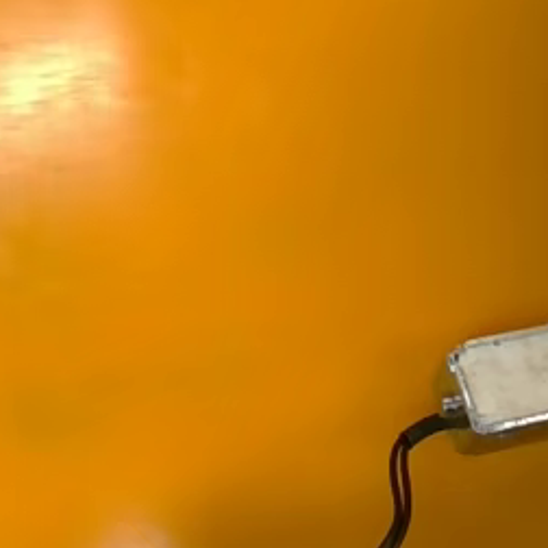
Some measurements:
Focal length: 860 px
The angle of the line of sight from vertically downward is 14°.
